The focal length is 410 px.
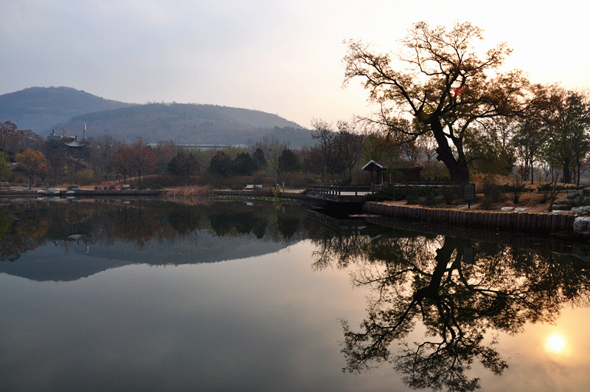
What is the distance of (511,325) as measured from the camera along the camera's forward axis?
24.6ft

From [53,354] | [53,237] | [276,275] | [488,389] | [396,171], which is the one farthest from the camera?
[396,171]

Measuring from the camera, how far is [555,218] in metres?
17.3

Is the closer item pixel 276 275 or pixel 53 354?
pixel 53 354

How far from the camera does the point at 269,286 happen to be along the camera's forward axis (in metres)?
10.7

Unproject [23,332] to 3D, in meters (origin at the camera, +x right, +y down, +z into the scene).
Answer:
(-4.88, 2.45, 7.33)

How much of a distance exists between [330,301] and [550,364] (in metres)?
4.39

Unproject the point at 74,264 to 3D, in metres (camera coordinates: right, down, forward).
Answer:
(-7.30, 2.27, 13.45)

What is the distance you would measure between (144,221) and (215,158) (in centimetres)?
4397

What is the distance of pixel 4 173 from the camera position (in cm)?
7169

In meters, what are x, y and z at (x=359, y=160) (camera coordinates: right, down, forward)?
(9.89, -5.43, 62.44)

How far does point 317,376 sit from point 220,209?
31.8 m

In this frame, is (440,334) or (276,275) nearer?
(440,334)

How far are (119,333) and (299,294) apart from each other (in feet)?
13.4

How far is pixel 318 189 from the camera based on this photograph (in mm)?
39625

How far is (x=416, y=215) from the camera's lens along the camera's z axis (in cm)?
2452

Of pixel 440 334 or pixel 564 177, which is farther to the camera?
pixel 564 177

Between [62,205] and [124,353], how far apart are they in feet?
136

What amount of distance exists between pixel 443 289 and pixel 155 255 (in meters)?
10.1

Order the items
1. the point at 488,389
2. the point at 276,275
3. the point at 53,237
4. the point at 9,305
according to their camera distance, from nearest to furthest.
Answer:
the point at 488,389
the point at 9,305
the point at 276,275
the point at 53,237

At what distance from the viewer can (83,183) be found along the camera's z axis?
76.8 metres

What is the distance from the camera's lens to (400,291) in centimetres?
977

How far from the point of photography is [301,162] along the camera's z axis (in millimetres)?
75062
